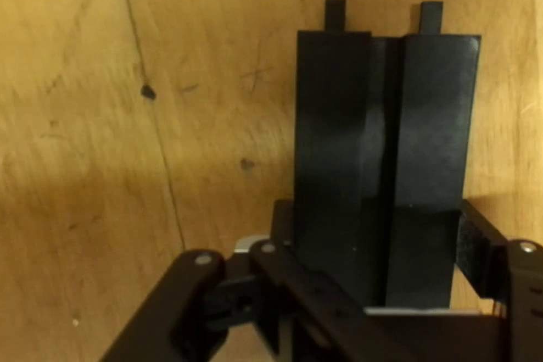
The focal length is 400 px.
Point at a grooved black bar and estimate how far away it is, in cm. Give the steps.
Pixel: (441, 56)
Edge pixels: (396, 168), (464, 173)
Span in pixels = sqrt((464 - 396)^2 + (173 - 168)^2) = 68 px
Real span ≈ 2.5 cm
Depth = focal length * real span / span in pixels = 400 * 2.5 / 68 = 14.7 cm
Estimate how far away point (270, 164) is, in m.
0.165
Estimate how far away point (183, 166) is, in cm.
16.5
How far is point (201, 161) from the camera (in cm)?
16.4
